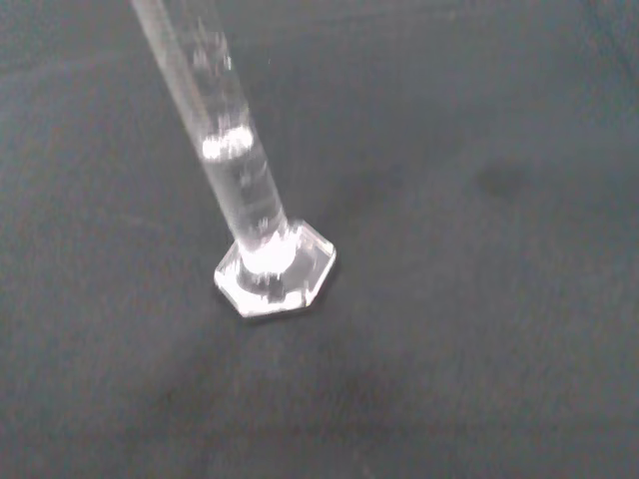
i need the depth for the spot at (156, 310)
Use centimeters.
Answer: 30.8cm
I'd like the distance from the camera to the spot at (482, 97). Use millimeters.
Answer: 380mm
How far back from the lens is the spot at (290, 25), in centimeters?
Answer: 49.3cm
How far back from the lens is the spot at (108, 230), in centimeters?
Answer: 35.9cm
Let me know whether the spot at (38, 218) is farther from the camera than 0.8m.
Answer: no
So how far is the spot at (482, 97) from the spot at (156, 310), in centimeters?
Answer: 23.3cm
